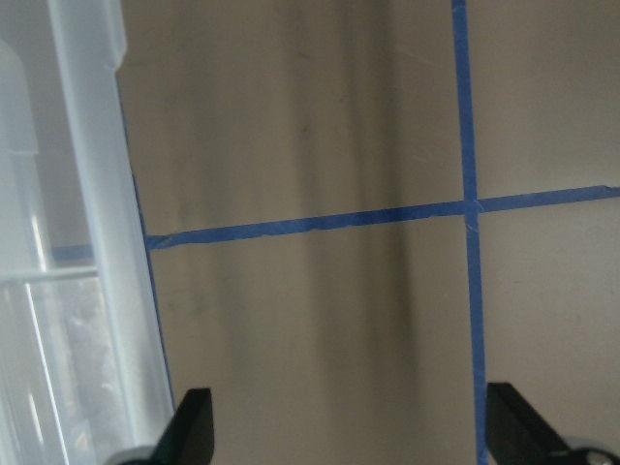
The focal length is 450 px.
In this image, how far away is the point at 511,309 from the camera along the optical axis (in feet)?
1.12

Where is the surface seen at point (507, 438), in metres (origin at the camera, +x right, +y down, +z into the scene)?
(0.055, 0.060, 0.129)

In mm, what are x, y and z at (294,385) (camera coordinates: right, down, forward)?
(-16, 119, 342)

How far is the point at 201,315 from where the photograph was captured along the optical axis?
1.081ft

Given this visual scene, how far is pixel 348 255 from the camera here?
32.9cm

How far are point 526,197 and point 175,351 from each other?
28.3 cm

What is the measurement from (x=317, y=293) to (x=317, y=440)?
12.0 centimetres

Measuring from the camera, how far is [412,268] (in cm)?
33.3

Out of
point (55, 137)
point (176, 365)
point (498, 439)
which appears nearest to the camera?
point (498, 439)

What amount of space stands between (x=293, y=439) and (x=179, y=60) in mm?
291

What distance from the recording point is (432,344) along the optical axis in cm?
34.4

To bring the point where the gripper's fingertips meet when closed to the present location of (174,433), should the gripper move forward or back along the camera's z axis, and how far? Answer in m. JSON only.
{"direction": "back", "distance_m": 0.043}

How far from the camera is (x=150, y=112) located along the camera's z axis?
1.000 ft

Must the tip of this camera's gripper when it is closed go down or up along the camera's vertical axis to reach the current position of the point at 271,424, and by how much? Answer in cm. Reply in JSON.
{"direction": "down", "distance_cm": 9.1}

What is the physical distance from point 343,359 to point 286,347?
1.76 inches

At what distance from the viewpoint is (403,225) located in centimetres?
32.8

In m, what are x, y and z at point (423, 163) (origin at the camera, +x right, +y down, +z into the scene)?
(0.077, -0.048, 0.321)

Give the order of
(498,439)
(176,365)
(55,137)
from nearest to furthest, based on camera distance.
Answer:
1. (498,439)
2. (55,137)
3. (176,365)

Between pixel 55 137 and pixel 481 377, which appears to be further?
pixel 481 377

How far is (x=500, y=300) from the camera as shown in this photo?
34.1 cm

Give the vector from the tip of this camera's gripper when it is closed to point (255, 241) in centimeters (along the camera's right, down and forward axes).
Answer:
(-5.5, -5.1, 16.4)

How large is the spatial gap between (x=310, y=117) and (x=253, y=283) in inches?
4.95

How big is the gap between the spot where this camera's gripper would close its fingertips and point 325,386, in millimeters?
194

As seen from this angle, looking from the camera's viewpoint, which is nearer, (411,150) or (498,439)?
(498,439)

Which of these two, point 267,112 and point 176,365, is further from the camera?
point 176,365

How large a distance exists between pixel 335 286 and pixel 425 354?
0.09 meters

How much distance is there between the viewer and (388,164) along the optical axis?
0.32 meters
